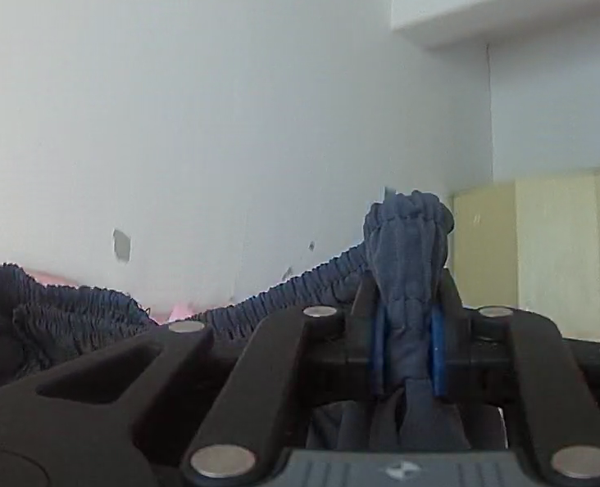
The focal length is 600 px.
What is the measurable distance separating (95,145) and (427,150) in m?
1.60

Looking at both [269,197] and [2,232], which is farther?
[269,197]

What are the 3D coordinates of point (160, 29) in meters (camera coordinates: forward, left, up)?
(1.736, 0.438, 0.626)

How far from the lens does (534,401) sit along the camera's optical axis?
69 millimetres

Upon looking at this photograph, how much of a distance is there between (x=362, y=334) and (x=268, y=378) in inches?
0.95

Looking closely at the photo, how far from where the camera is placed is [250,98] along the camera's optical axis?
78.13 inches

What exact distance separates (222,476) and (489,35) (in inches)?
138.76

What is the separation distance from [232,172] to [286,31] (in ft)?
1.97

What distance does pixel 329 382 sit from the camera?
0.301ft

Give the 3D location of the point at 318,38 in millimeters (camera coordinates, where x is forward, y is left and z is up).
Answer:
(2240, -60, 781)

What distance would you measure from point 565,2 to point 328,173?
3.972 ft

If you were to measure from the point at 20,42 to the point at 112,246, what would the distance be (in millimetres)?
589

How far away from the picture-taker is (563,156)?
2.81 metres

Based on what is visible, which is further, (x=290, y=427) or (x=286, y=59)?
(x=286, y=59)

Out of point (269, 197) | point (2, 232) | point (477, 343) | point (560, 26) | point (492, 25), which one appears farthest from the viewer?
point (560, 26)

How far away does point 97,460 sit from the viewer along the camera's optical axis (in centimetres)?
6.1

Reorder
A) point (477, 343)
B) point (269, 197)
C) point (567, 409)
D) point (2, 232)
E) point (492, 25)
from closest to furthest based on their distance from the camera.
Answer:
point (567, 409)
point (477, 343)
point (2, 232)
point (269, 197)
point (492, 25)

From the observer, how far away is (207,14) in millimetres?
1867

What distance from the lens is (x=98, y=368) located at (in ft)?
0.27

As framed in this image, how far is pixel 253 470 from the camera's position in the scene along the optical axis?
6.1 centimetres

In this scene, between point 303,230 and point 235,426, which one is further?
point 303,230

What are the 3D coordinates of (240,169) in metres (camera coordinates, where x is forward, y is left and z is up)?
(1.938, 0.191, 0.234)

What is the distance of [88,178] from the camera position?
1.56 m
